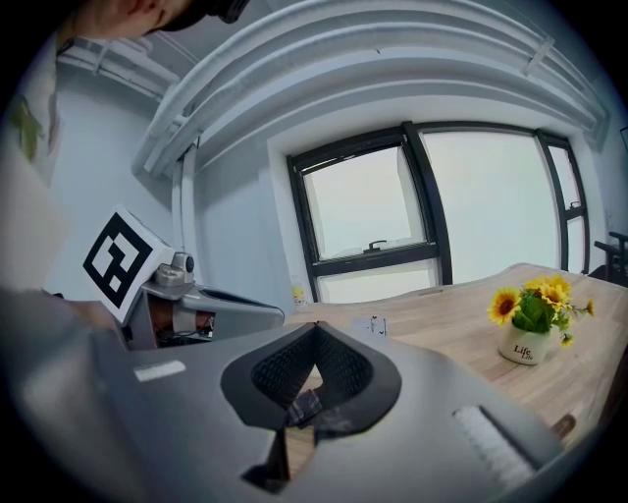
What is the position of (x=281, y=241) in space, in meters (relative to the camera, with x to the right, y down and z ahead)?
(-0.191, -0.039, 0.804)

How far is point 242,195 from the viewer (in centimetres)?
89.5

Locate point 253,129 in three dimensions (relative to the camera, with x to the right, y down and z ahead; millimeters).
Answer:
(-447, -858, 853)

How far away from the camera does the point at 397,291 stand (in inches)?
37.95

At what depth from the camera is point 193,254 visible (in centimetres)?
83.9

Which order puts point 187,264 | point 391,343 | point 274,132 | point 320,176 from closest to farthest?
point 391,343 < point 187,264 < point 274,132 < point 320,176

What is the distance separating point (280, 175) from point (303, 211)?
30.3 centimetres

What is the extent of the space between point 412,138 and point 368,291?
1122 millimetres

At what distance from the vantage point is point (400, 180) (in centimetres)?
90.6

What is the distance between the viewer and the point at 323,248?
1130 millimetres

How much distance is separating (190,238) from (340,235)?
106.2cm

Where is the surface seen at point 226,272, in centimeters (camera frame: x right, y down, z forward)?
(-66.1, 18.0, 99.0)

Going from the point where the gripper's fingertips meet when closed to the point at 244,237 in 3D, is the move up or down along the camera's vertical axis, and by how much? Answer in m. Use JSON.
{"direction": "up", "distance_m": 0.124}

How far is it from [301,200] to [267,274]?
0.579m

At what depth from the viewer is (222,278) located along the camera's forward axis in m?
1.012

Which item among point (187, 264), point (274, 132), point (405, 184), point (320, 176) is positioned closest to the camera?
point (187, 264)

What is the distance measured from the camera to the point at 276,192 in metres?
0.825

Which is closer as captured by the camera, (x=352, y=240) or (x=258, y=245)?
(x=258, y=245)

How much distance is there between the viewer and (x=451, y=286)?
0.574 metres

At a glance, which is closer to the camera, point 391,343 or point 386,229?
point 391,343

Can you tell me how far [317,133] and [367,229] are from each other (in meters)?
0.746

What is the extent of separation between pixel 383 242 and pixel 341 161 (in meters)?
0.642

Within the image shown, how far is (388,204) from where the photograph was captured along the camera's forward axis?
0.957 metres

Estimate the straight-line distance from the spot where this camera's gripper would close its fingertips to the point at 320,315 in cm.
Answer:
61.1

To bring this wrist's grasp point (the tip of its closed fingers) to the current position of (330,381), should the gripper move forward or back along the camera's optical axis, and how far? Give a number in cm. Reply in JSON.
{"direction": "back", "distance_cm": 2.7}

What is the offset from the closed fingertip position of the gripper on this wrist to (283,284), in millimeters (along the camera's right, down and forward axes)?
(-178, 152, 711)
